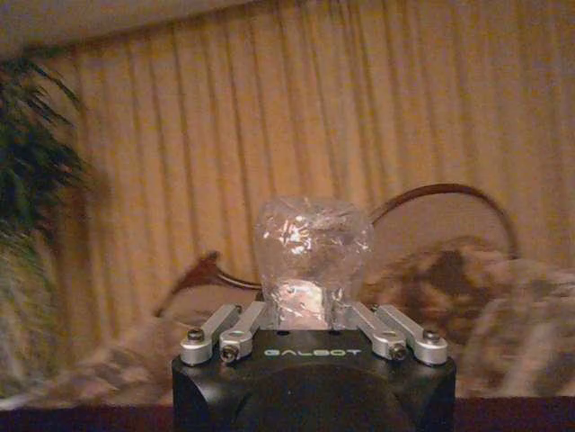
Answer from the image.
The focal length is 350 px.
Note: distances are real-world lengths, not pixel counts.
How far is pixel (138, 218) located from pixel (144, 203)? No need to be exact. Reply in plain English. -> Approximately 0.1 m.
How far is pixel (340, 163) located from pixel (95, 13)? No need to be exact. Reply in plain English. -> Approximately 1.6 m.
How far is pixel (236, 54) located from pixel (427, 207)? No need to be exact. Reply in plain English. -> Approximately 1.4 m.
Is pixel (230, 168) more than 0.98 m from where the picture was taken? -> Yes.
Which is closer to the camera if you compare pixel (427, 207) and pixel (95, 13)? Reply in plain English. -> That would be pixel (427, 207).
